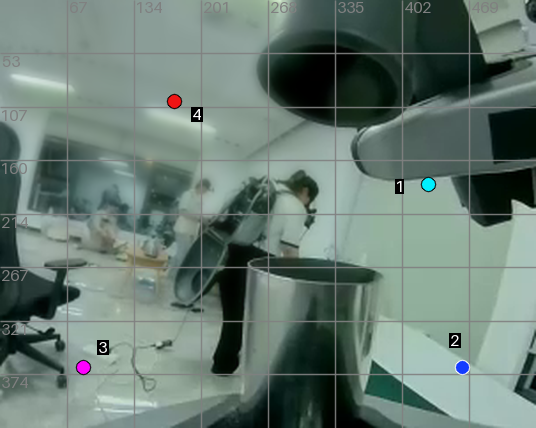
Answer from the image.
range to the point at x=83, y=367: 118cm
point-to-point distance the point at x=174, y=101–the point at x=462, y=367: 499cm
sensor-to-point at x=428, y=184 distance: 188cm
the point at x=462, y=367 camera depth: 96cm
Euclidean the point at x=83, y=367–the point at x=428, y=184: 262cm
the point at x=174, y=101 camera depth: 437cm
